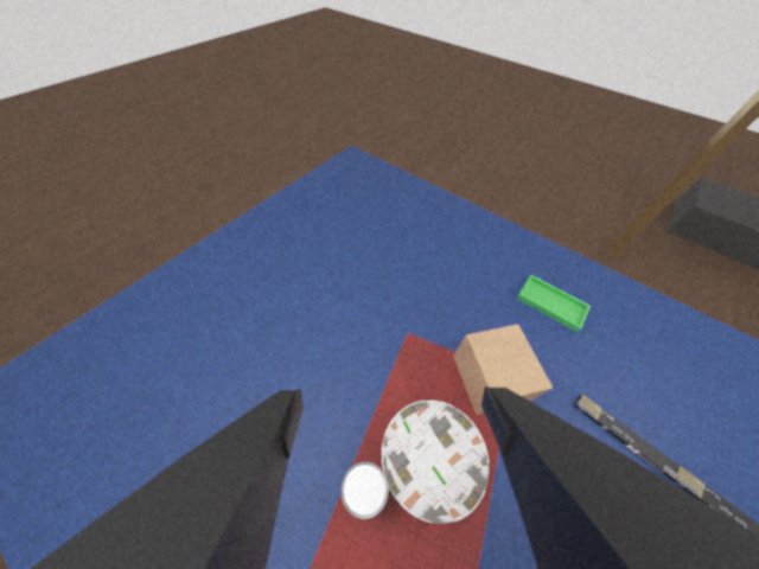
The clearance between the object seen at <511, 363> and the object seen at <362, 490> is 7.4 inches.
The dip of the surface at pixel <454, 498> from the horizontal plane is 39°.
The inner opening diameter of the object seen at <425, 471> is 6.0 inches.
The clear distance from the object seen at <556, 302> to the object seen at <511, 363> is 5.1 inches.
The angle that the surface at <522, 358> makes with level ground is 0°.
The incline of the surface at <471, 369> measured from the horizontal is 90°.
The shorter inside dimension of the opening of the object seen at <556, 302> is 2.3 inches.
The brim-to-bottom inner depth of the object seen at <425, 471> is 1.5 inches.
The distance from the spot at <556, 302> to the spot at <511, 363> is 10.3 inches.
